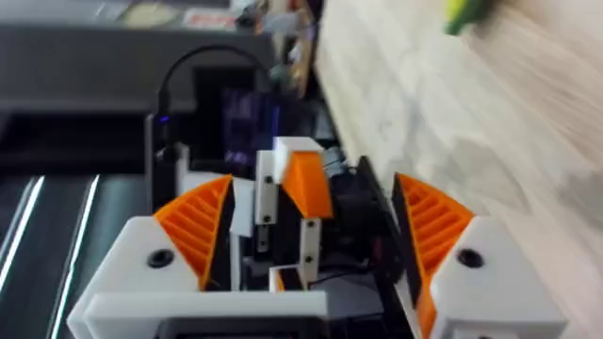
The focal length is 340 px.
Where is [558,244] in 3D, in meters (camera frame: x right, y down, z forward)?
(0.172, 0.055, 0.235)

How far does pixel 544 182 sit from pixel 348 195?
283 millimetres

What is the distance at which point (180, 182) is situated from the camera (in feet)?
1.235

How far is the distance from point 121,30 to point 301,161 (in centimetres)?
302.2

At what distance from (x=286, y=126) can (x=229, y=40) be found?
201.8 centimetres

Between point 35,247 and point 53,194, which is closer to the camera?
point 35,247

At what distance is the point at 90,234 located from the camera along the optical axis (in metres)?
3.230

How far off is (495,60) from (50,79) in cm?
355.8

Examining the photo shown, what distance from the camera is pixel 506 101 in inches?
10.90

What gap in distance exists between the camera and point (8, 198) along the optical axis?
316.8cm

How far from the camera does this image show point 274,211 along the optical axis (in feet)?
1.100

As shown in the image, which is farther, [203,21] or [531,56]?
[203,21]

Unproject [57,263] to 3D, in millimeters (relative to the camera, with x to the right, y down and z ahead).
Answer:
(-2165, 865, 2998)

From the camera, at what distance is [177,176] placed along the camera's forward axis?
37.4 centimetres

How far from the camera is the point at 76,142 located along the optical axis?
10.036 feet

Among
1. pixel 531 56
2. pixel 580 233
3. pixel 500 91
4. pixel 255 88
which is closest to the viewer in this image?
pixel 580 233

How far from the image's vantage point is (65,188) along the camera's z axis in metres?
3.377

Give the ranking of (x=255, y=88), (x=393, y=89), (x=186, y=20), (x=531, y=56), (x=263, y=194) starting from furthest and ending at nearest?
(x=186, y=20)
(x=255, y=88)
(x=393, y=89)
(x=263, y=194)
(x=531, y=56)

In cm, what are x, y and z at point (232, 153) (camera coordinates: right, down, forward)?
(-28.1, -3.9, 132.2)

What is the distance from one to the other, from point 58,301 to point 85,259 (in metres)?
0.380

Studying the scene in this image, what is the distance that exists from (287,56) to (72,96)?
2.285 metres

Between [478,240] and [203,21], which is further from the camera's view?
[203,21]

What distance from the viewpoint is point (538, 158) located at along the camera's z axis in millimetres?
249
